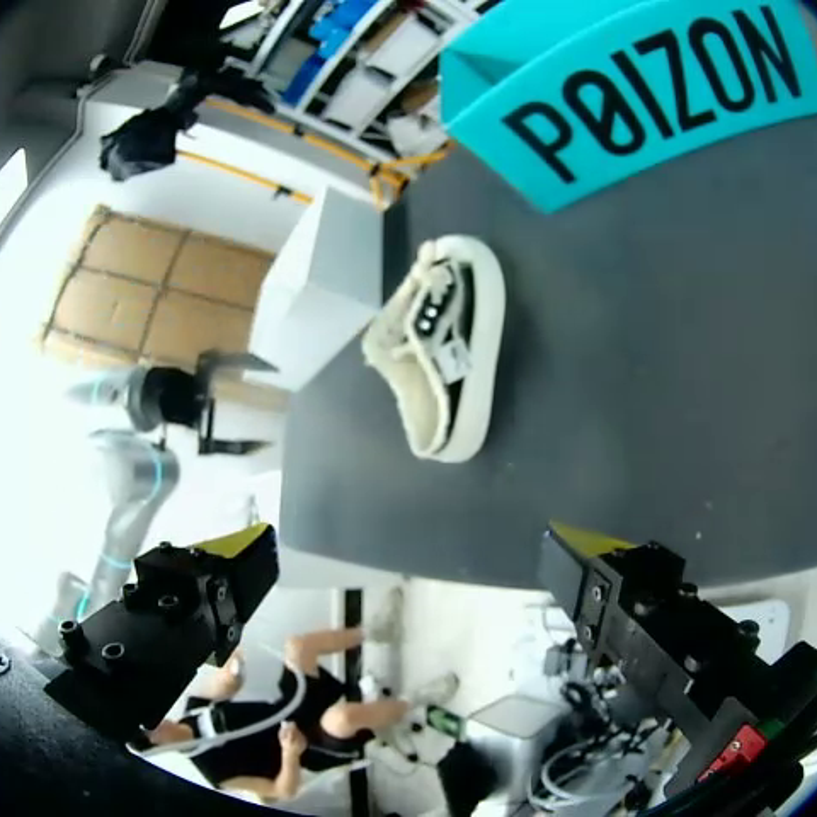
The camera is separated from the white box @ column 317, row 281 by 52 cm.
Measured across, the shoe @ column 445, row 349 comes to 14 cm.
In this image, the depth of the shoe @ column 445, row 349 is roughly 33 cm.
